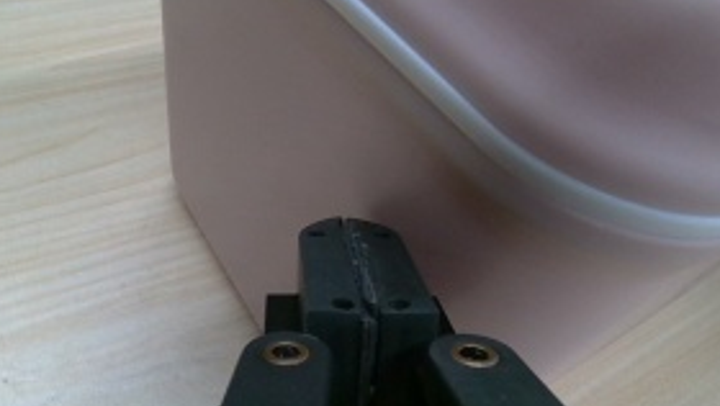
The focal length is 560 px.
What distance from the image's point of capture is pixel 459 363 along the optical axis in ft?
0.236

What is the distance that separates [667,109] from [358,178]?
0.047 meters

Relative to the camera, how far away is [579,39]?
0.067 m

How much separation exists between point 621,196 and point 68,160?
210mm

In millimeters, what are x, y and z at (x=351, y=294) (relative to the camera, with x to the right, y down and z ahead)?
(-2, 14, 83)

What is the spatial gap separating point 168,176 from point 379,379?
17.0 centimetres

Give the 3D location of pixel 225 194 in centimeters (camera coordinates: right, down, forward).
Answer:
(-4.3, -0.3, 17.5)

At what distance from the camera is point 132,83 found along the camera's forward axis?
25.5 centimetres

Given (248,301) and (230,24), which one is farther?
(248,301)

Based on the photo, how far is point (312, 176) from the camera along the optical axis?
11.6 cm

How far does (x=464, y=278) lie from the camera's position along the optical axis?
0.297ft

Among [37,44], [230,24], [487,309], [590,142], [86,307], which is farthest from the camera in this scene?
[37,44]

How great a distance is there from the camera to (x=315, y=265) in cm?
8.9

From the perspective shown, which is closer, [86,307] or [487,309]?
[487,309]

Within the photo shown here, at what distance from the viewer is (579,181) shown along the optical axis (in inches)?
2.76

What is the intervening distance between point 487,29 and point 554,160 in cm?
1.8

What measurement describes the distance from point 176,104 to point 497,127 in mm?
137

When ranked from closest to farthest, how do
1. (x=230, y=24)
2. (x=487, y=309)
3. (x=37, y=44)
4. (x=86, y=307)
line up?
(x=487, y=309) → (x=230, y=24) → (x=86, y=307) → (x=37, y=44)

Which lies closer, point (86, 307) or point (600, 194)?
point (600, 194)

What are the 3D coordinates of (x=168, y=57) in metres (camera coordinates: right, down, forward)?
(-0.061, -0.046, 0.174)

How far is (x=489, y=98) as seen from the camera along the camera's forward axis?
2.84 inches

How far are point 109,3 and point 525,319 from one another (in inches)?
11.29

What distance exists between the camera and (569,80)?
68 mm
